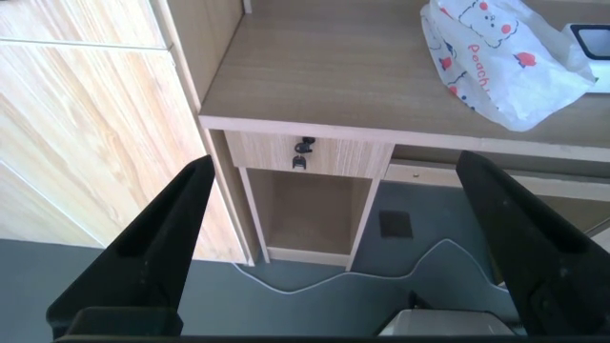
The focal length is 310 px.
Q: Which one is closer to the lens, pixel (103, 320) or pixel (335, 273), in this image?
A: Pixel (103, 320)
Q: Tell me the distance from the viewpoint to pixel (342, 300). In millimetres, please.
A: 1032mm
Q: Answer this for the image: pixel (409, 99) closer to the camera than pixel (408, 253)? Return a boolean.
A: True
Q: Compute the depth of pixel (555, 113) in camera coordinates. In millimetres, please.
A: 506mm
Q: how far away is pixel (284, 292) from the camera in this shot
In millimetres, please.
A: 1047mm
